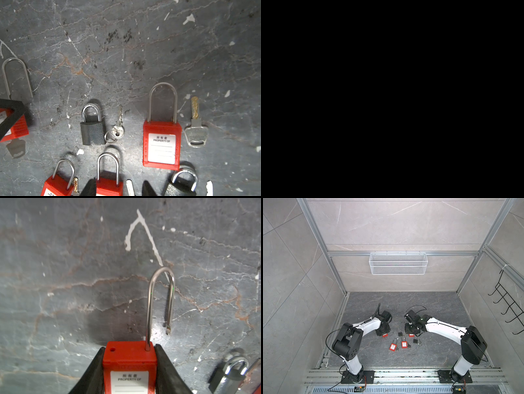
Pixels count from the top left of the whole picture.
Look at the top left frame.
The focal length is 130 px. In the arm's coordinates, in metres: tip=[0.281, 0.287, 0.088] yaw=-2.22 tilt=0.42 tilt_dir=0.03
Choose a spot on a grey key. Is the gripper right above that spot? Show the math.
Grey key: pixel (16, 149)
Spot straight below the gripper: (133, 144)
Offset right in the image ≈ -0.194 m
Offset up in the image ≈ -0.026 m
Image right, in the arm's axes = (cos(yaw), sin(yaw)) = (cos(-2.22), sin(-2.22)) = (-0.605, -0.797)
Image up, in the arm's axes = (-sin(yaw), cos(yaw)) = (0.797, -0.605)
Move = offset right × image right + offset up × image up = -0.194 × (-0.605, -0.797) + (-0.026) × (0.797, -0.605) = (0.097, 0.170) m
Goal = tip + move = (0.281, 0.287) + (0.097, 0.170) = (0.378, 0.457) m
Length of the move = √(0.097² + 0.170²) = 0.196 m
Lined up (within 0.02 m)? 0.196 ≥ 0.02, so no
